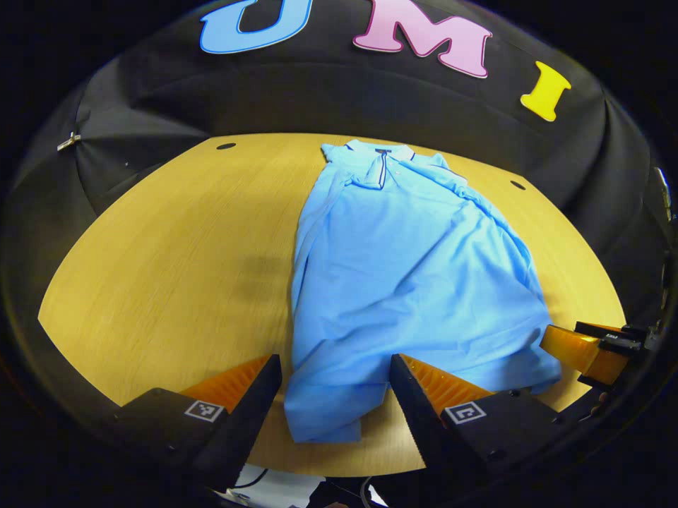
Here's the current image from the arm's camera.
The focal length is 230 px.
nearer the camera? the bench at (170, 233) or the spot at pixel (337, 94)
The bench at (170, 233)
Give the 3D distance separating the bench at (170, 233) and the spot at pixel (285, 118). In centimetres, please.
~49.2 cm
Give me the depth of the spot at pixel (318, 159). In centimetres, please.
~41.6 cm
Depth-wise, the spot at pixel (367, 379) or the spot at pixel (429, 335): which comes first?
The spot at pixel (367, 379)
